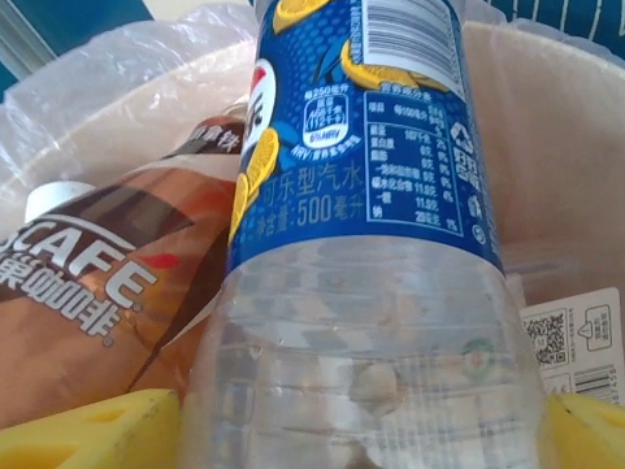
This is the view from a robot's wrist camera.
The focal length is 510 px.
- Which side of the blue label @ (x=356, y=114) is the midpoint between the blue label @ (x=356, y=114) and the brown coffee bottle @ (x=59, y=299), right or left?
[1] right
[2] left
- 2
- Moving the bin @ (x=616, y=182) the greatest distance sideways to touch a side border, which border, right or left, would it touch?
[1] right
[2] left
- 2
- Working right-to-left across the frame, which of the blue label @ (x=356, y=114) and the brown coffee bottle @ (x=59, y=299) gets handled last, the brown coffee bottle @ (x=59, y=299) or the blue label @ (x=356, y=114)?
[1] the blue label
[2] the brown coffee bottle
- 2
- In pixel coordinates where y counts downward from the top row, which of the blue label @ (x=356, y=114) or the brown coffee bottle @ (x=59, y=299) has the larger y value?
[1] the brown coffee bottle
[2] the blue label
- 1
